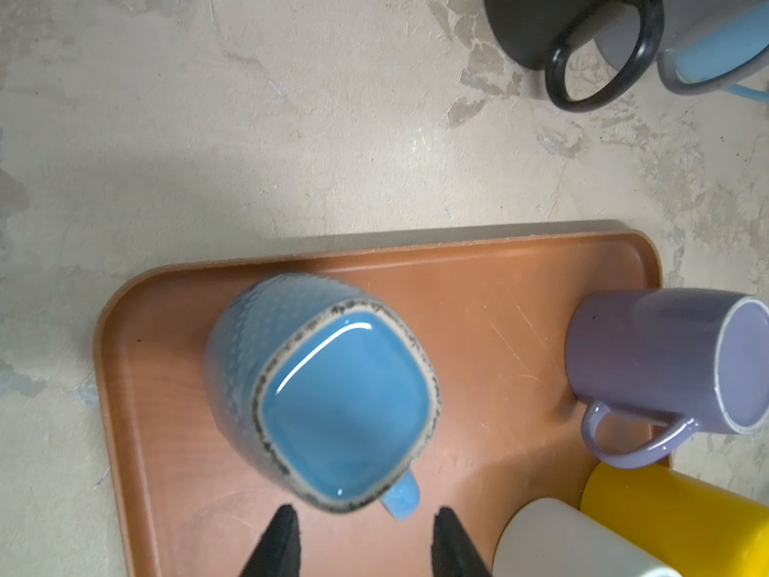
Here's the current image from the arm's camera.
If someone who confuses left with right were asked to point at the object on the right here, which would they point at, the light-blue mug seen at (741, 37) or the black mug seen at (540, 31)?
The black mug.
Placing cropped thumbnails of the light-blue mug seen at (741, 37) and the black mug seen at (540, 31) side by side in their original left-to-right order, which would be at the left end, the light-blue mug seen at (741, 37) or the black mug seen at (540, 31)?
The black mug.
